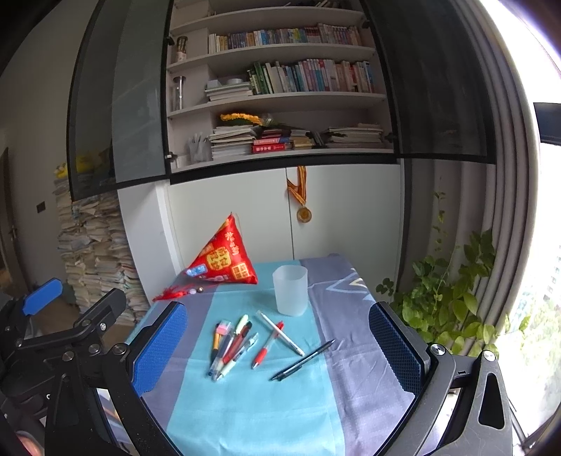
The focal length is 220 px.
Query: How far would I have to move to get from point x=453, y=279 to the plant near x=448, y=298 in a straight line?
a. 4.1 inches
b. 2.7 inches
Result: b
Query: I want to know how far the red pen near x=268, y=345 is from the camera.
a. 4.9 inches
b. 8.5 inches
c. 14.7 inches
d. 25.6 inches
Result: c
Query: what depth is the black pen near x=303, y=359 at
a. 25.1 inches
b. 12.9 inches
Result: b
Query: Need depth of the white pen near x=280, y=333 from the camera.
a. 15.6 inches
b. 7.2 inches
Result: a
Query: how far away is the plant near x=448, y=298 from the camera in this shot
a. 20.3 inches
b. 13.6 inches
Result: a
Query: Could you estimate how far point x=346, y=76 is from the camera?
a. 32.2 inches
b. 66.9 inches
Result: a
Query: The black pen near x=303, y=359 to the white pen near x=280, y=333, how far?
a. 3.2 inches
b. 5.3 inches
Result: a
